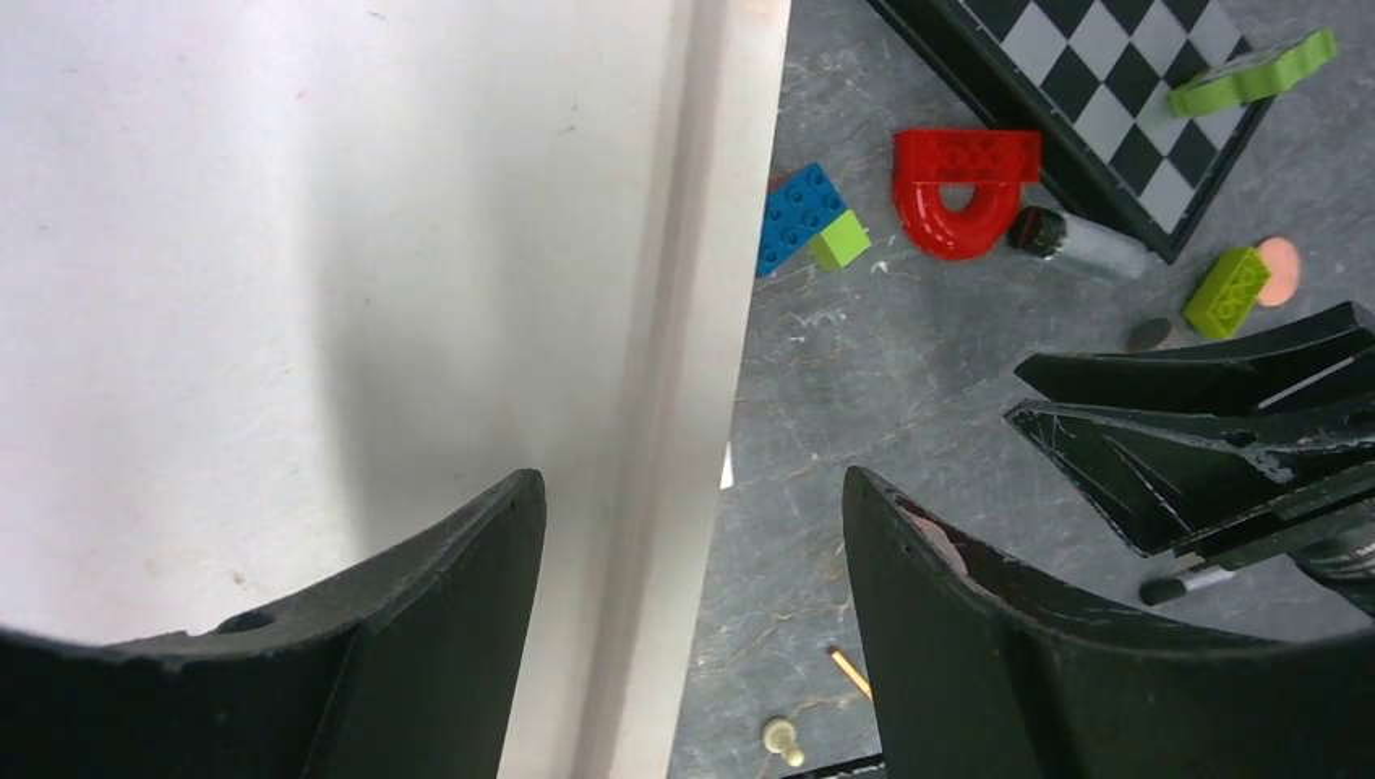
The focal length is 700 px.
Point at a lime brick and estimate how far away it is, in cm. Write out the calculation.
Position in the image: (1225, 299)
Edge pixels: (1201, 333), (1257, 251)
Apparent size = sqrt((1257 - 1201)^2 + (333 - 251)^2) = 99 px
Physical size: about 7.5 cm
Depth = focal length * physical size / apparent size = 700 * 7.5 / 99 = 53.0 cm
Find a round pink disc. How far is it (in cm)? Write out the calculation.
Position in the image: (1276, 250)
Edge pixels: (1278, 237), (1278, 305)
Apparent size = 305 - 237 = 68 px
Physical size: about 5.3 cm
Depth = focal length * physical size / apparent size = 700 * 5.3 / 68 = 54.6 cm
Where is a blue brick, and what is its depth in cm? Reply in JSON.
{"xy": [805, 203], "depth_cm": 38.2}
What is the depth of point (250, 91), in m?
0.146
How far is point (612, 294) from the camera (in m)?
0.161
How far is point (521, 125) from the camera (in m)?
0.154
